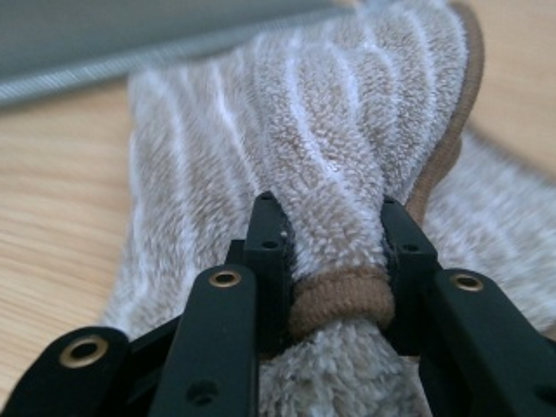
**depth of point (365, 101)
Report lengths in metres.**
0.125 m

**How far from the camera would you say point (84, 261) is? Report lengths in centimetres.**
12.1 cm

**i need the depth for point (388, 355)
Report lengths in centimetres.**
7.2 cm

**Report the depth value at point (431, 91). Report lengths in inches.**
5.1 in

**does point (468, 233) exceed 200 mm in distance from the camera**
no

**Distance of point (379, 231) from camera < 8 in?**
yes

